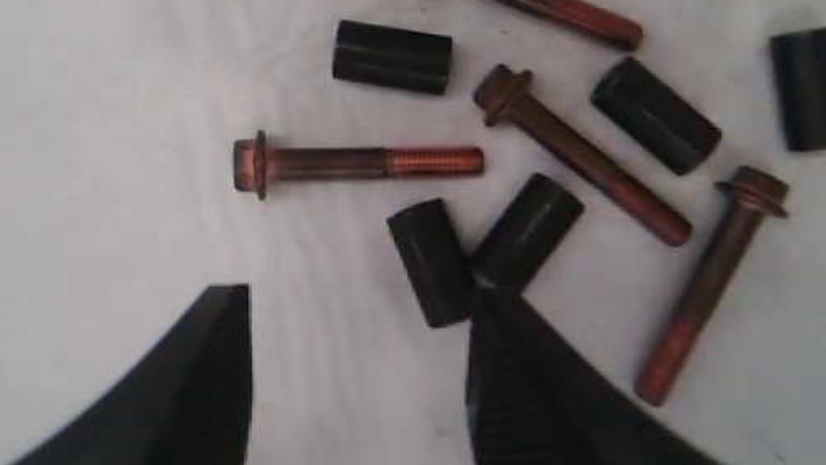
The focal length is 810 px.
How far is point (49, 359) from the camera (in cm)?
24.4
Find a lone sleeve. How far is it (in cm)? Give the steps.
Position in the image: (813, 89)
Edges: (802, 32), (822, 150)
Size in the image = √((822 − 802)² + (150 − 32)²) = 120 px
Actual size ≈ 3.6 cm
Distance from the camera = focal length × actual size ÷ size in the image = 810 × 3.6 ÷ 120 = 24.3 cm
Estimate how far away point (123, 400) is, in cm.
8.4
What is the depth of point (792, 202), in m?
0.26
